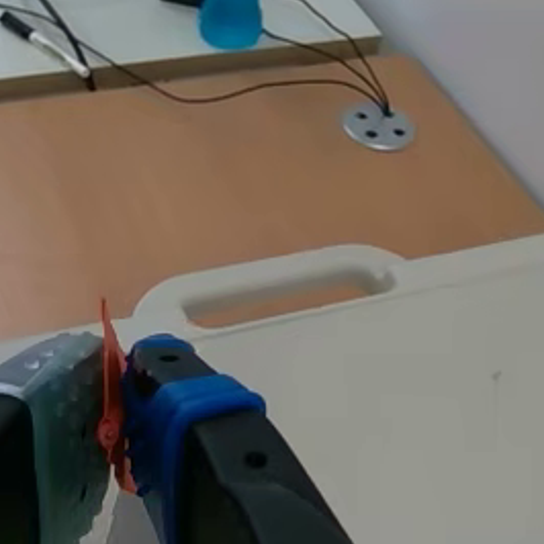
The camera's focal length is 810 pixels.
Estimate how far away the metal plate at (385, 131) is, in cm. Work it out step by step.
Real size: about 7.1 cm
Edge pixels: (348, 111), (410, 142)
Size in pixels = sqrt((410 - 348)^2 + (142 - 111)^2) = 69 px
Depth = focal length * real size / size in pixels = 810 * 7.1 / 69 = 83.3 cm
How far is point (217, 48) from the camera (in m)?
0.852
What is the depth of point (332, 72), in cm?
85.6
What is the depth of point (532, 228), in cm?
72.9
